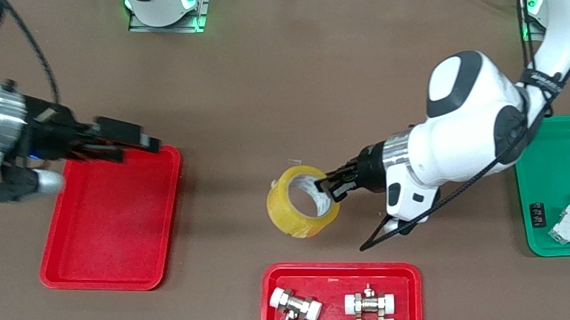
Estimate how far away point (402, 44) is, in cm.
124.3
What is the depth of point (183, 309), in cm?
103.5
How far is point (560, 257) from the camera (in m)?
1.057
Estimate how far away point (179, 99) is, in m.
1.199
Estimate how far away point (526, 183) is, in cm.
111.3
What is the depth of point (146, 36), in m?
1.262
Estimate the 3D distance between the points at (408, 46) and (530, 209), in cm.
51.4
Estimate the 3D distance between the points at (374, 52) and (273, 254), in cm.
56.6
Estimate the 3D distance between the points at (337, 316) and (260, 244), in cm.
23.4
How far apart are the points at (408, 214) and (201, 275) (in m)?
0.594
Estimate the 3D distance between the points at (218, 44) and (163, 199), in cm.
43.5
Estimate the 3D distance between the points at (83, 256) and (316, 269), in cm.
51.8
